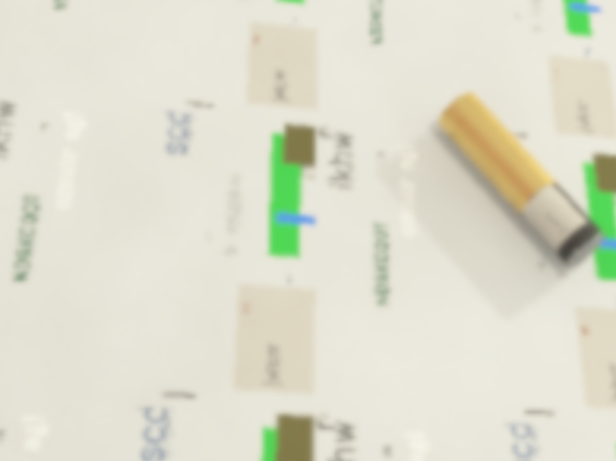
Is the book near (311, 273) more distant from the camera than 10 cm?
Yep.
